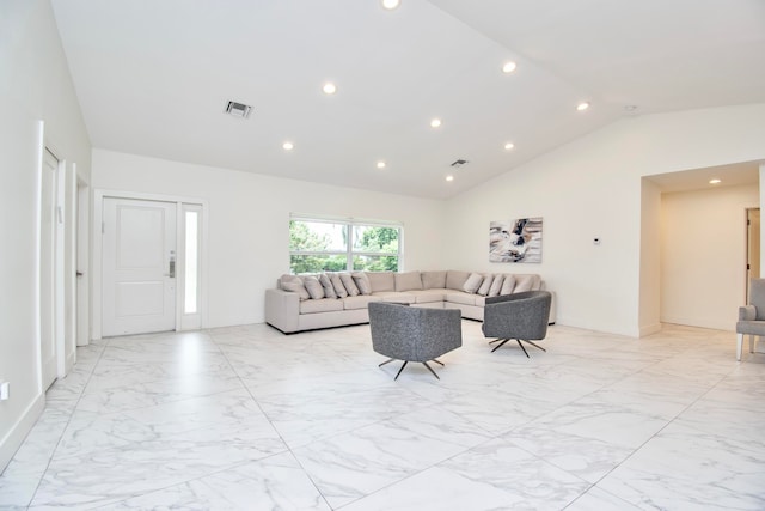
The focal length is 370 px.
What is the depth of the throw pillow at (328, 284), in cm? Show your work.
Endpoints: (322, 273), (332, 298)
True span ≈ 42.2 cm
Span in the image = √((332 - 322)² + (298 - 273)²) = 27 px
Distance from the camera = focal length · true span / span in the image = 370 · 42.2 / 27 = 578.3 cm
